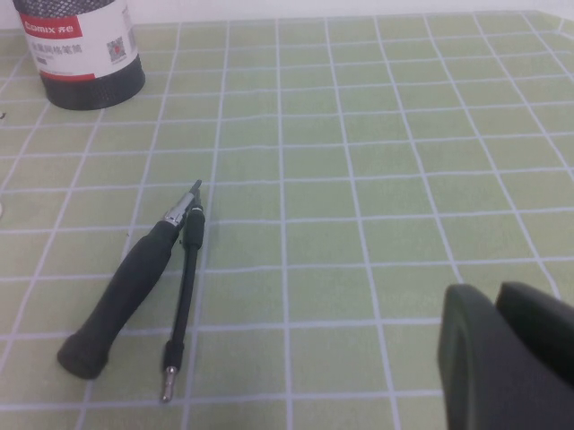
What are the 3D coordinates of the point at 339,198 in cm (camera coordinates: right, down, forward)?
(4.0, -1.5, 36.2)

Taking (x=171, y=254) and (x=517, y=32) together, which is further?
(x=517, y=32)

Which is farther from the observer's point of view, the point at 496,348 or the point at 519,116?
the point at 519,116

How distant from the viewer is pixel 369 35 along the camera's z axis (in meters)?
0.540

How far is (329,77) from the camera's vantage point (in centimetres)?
48.3

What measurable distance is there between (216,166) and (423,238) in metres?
0.156

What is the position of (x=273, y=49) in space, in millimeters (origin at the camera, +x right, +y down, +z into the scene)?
(-5, -166, 524)

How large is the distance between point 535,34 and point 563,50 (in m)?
0.037

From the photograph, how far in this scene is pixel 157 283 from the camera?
312mm

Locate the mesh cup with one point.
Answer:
(76,54)

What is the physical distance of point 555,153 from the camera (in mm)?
393

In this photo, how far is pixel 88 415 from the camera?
256mm

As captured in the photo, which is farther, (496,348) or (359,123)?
(359,123)

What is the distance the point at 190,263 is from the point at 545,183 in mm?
244

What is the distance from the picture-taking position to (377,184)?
371mm

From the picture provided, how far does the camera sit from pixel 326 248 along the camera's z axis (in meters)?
0.329

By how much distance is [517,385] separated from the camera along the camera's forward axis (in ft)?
0.247

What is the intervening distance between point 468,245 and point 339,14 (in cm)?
34.6
